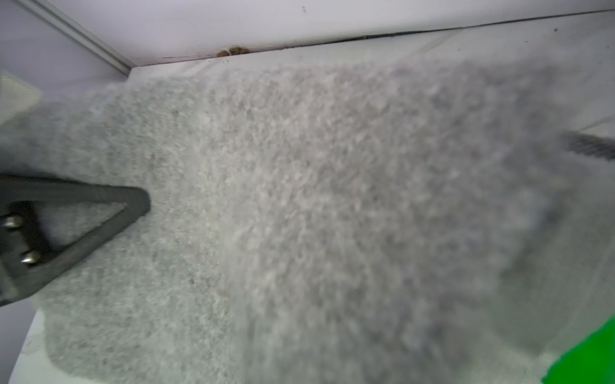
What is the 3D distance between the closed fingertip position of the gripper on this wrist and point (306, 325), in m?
0.010

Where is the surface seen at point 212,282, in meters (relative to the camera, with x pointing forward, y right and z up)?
(0.135, -0.057, -0.054)

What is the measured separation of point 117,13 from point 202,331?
1.685 feet

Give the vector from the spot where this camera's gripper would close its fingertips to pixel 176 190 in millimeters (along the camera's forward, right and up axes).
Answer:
(48, -86, 50)

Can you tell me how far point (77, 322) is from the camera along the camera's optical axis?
0.517ft

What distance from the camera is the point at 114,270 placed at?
0.149 m

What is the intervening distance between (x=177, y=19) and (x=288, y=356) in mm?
468

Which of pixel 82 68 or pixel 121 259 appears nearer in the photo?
pixel 121 259

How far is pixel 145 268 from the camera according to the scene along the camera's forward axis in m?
0.146

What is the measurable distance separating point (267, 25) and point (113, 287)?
34.7cm

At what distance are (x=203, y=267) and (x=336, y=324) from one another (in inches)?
3.55

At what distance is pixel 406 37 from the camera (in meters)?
0.277

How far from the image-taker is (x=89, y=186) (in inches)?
5.27

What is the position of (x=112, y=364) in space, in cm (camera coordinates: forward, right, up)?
(15.2, -13.6, -11.6)

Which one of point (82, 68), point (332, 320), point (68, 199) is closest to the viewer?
point (332, 320)

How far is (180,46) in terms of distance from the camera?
41.4 centimetres

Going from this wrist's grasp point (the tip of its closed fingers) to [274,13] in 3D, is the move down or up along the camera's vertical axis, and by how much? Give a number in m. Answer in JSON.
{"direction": "up", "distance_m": 0.279}

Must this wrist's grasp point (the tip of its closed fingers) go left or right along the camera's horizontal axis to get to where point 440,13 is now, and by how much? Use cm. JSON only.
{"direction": "right", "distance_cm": 15.7}

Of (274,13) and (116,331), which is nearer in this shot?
(116,331)

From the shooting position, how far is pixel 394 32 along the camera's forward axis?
282 mm

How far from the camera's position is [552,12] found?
221 millimetres

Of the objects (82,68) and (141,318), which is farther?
(82,68)

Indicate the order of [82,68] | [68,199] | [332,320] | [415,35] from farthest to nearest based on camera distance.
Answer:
[82,68] → [415,35] → [68,199] → [332,320]

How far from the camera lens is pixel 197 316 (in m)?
0.135

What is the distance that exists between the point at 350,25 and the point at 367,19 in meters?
0.023

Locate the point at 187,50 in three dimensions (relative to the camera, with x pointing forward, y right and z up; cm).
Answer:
(42.2, -22.9, 25.5)

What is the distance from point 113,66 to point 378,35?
0.616 metres
